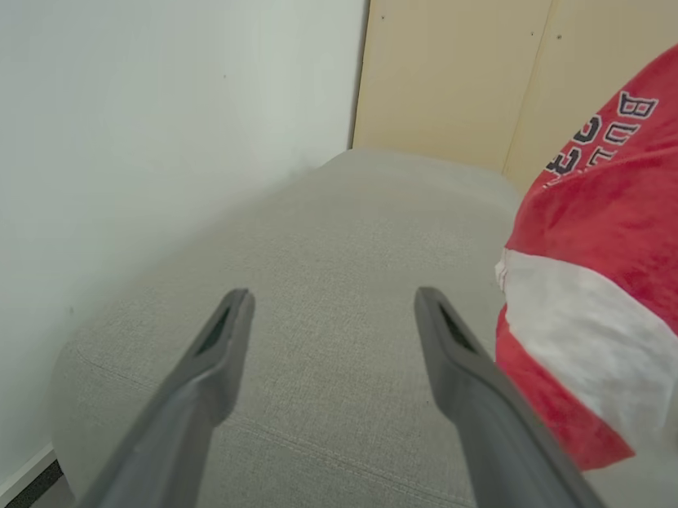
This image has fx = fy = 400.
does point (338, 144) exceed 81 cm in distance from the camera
yes

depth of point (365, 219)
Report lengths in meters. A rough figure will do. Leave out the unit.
0.65

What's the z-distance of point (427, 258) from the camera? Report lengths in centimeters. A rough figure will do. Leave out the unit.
56

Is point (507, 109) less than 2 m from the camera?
yes

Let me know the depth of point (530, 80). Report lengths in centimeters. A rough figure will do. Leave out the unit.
125

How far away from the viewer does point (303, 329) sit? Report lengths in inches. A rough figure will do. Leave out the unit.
17

